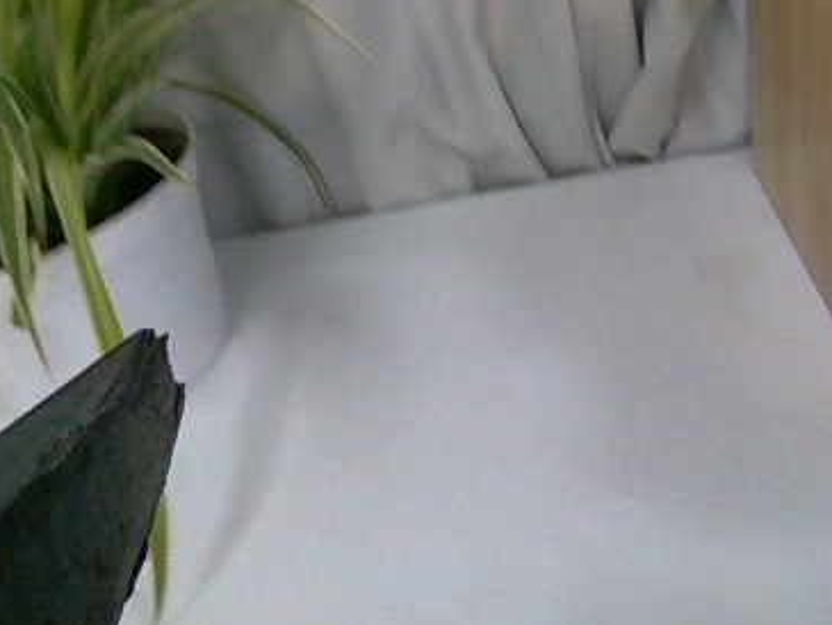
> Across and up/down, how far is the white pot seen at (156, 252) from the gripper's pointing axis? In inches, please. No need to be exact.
Left by 7 inches, then down by 8 inches.
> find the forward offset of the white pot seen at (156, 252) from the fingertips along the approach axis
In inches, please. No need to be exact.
Approximately 13 inches.
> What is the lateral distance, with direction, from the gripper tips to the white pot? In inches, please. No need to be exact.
Left by 7 inches.
